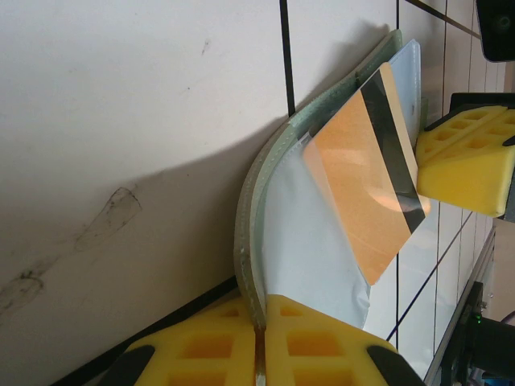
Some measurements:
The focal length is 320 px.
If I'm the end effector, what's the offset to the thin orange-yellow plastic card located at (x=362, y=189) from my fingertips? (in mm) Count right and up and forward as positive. 41, 18, 46
